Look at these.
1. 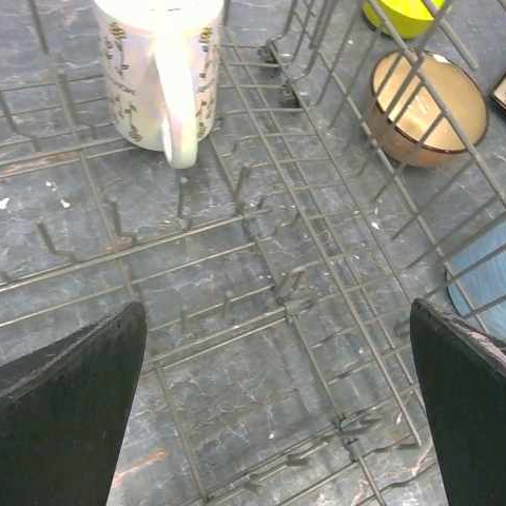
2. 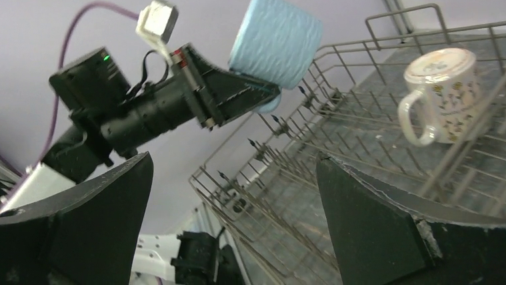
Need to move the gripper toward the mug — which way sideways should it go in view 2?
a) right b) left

a

